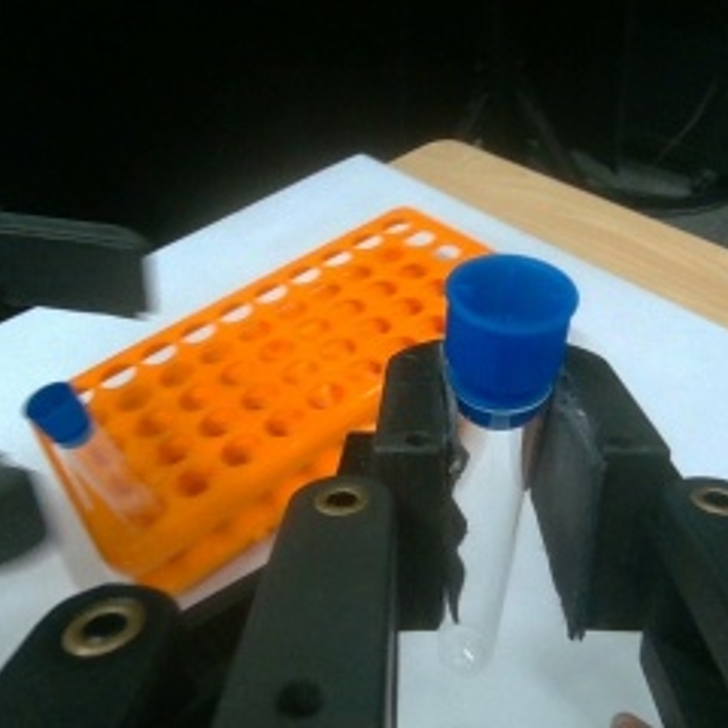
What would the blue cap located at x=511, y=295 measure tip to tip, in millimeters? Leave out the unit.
19
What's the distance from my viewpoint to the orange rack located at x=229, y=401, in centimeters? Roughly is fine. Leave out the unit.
30
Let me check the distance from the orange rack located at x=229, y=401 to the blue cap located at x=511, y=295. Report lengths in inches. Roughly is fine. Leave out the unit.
10
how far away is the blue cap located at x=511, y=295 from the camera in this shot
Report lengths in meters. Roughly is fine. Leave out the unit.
0.07
